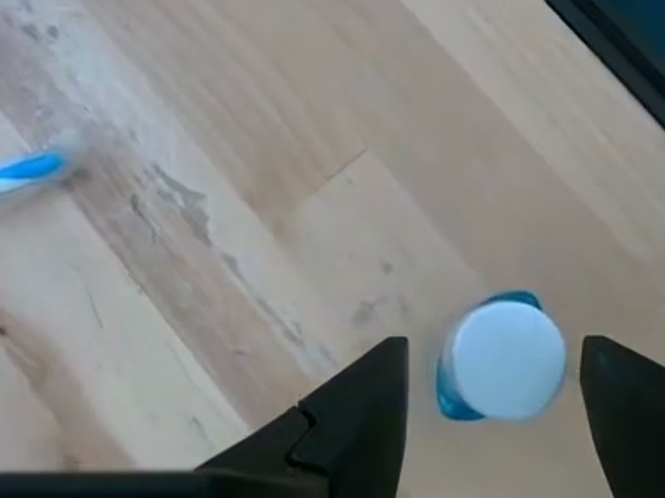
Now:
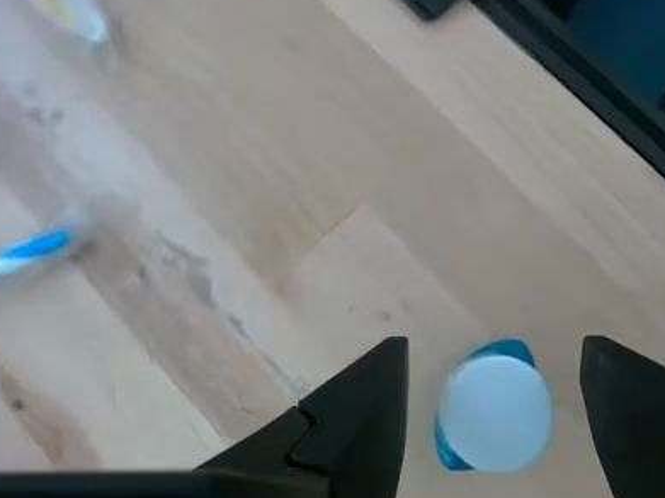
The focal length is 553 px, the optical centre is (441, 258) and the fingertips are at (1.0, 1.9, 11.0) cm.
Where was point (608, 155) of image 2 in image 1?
[624, 119]
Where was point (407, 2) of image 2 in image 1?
out of view
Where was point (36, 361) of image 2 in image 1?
[21, 287]
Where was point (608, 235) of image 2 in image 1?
[618, 200]
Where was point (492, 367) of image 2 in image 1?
[500, 312]
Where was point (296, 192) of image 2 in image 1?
[300, 132]
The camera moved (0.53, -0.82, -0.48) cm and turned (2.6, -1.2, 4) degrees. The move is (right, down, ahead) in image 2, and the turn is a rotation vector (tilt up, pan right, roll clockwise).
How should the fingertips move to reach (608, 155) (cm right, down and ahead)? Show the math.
In image 1: (624, 119)
Lens distortion: small
Without the rotation = (624, 119) rotated by (-2.6, 1.2, -4) degrees = (626, 132)
Shift in y = 132 - 155 = -23 px
Pixels from centre = 132 - 258 = -126 px
Depth = (focal length * move down - pixels from centre * move ahead) / shift = (553 * (-0.82) - (-126) * (-0.48)) / (-23) = (-453.46 - 60.48) / (-23) = -513.94 / (-23) = 22.3 cm
Right of the camera = (x - centre x) * depth / focal length = (608 - 441) * 22.3 / 553 = 6.7 cm
Down from the camera = (y - centre y) * depth / focal length = (155 - 258) * 22.3 / 553 = -4.2 cm
From the fingertips = (right, down, depth) - fingertips = (6.7, -4.2, 22.3) - (1.0, 1.9, 11.0) = (5.7, -6.1, 11.3) cm
Between the fingers? no
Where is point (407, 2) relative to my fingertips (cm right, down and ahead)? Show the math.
In image 1: out of view, so can't triangulate
Estimated depth ≈ 22.5 cm
Right of the camera = (x - centre x) * depth / focal length = (407 - 441) * 22.5 / 553 = -1.4 cm
Down from the camera = (y - centre y) * depth / focal length = (2 - 258) * 22.5 / 553 = -10.4 cm
From the fingertips = (right, down, depth) - fingertips = (-1.4, -10.4, 22.5) - (1.0, 1.9, 11.0) = (-2.4, -12.3, 11.5) cm
Between the fingers? no
